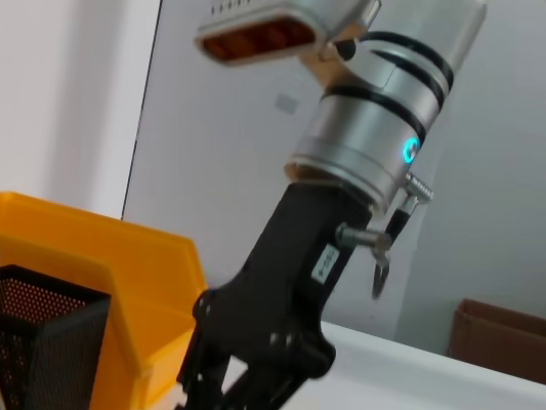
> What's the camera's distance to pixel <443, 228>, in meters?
About 2.83 metres
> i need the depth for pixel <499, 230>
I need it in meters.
About 2.81 metres
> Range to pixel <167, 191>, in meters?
About 0.88 metres
